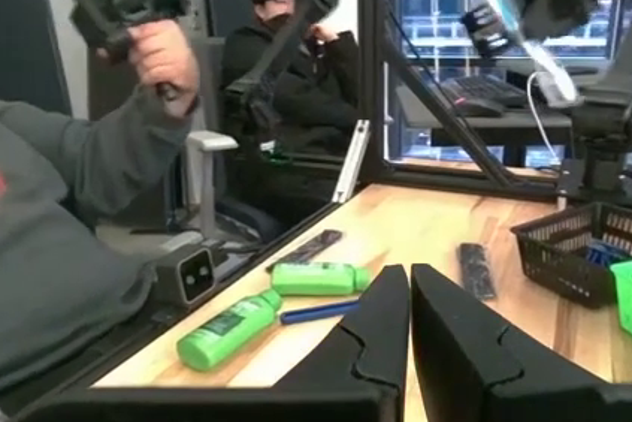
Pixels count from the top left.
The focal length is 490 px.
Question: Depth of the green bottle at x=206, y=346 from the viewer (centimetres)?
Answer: 37 centimetres

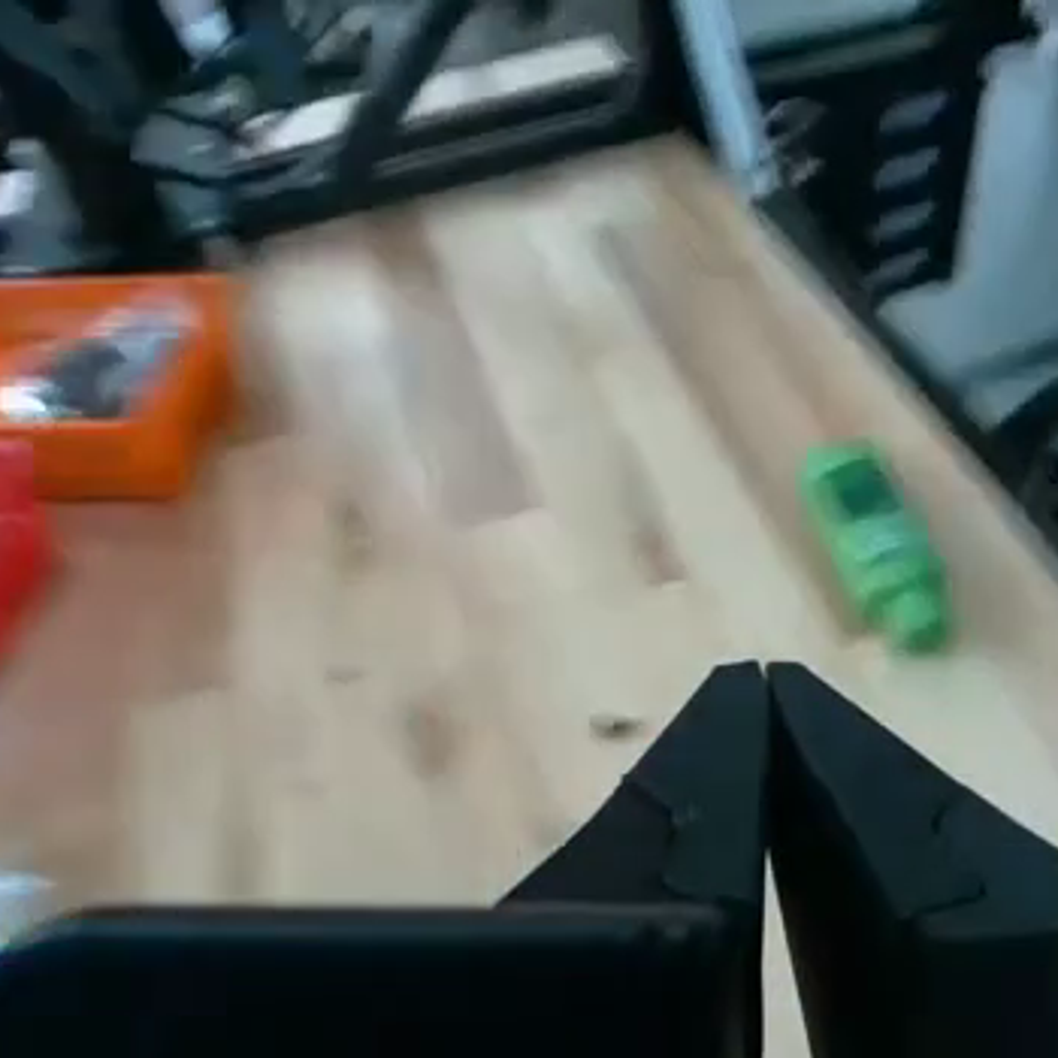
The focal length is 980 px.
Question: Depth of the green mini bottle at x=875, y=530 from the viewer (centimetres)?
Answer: 39 centimetres

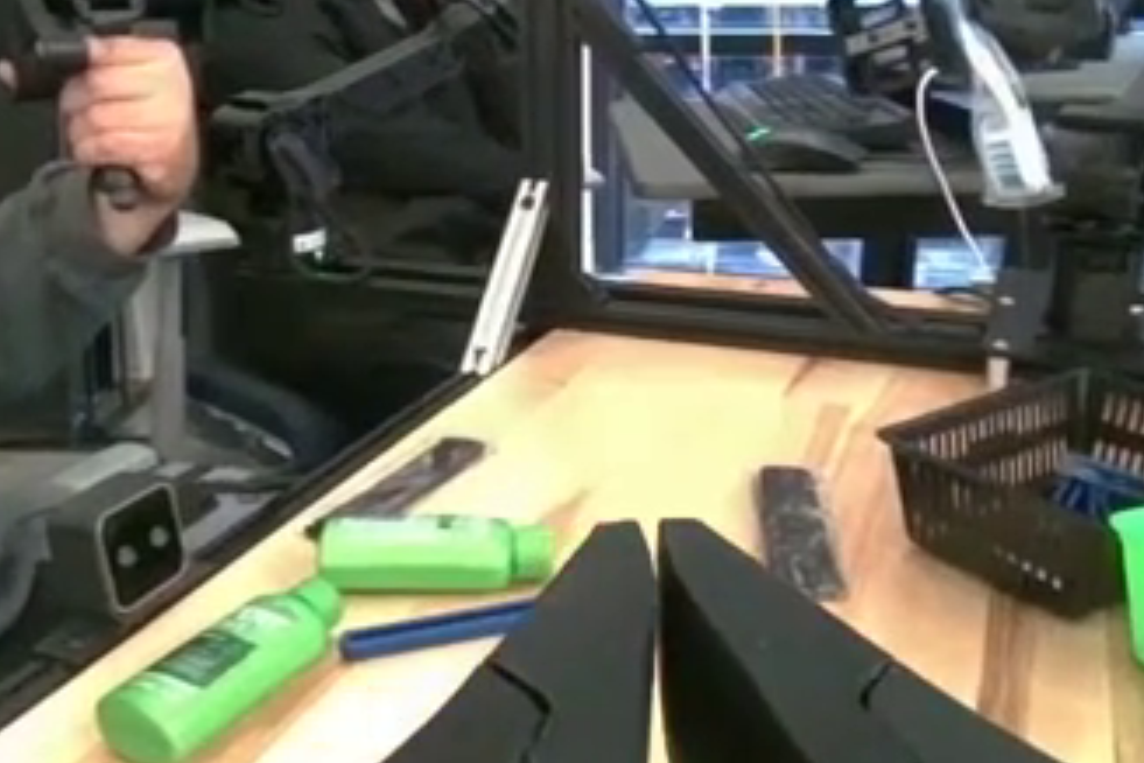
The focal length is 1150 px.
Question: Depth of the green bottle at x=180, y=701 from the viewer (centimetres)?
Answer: 37 centimetres

